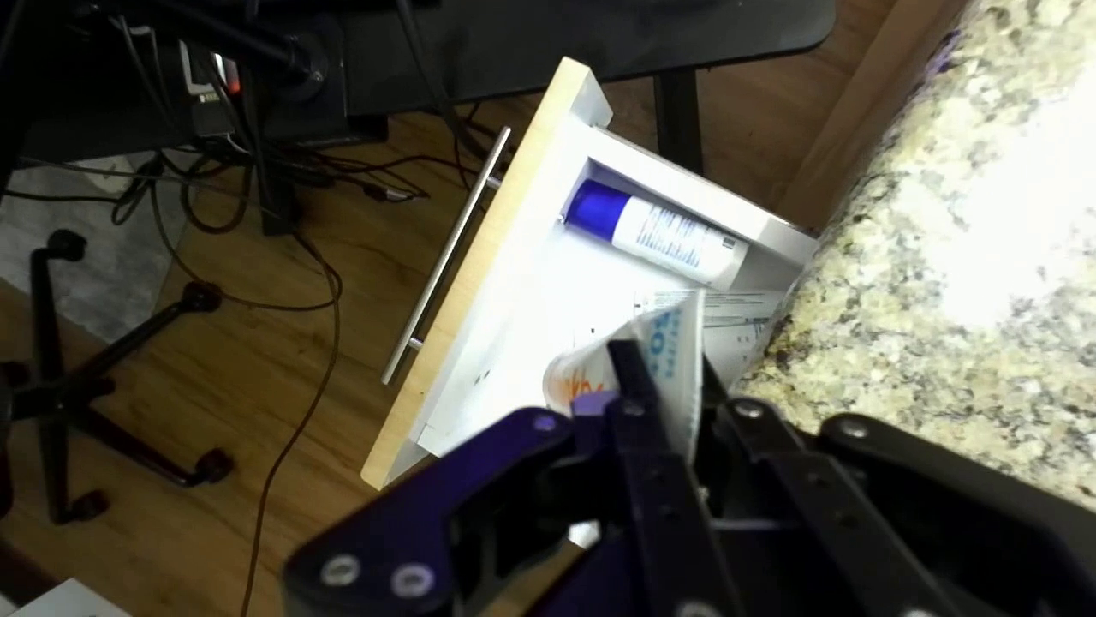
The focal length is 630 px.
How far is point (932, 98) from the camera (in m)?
0.299
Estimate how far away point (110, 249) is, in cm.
147.3
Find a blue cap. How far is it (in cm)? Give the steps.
Pixel: (599, 202)
Endpoints: (572, 198), (618, 218)
Size in the image = √((618 − 572)² + (218 − 198)²) = 50 px
Actual size ≈ 3.4 cm
Distance from the camera = focal length × actual size / size in the image = 630 × 3.4 / 50 = 42.8 cm
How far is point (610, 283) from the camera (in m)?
0.463
